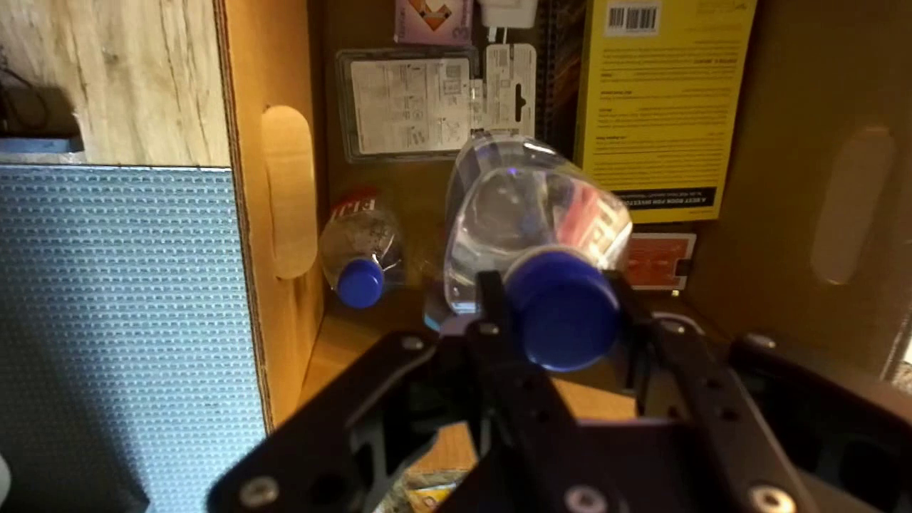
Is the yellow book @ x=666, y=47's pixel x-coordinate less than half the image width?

No

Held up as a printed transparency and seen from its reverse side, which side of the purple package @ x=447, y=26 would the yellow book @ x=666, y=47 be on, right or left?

Left

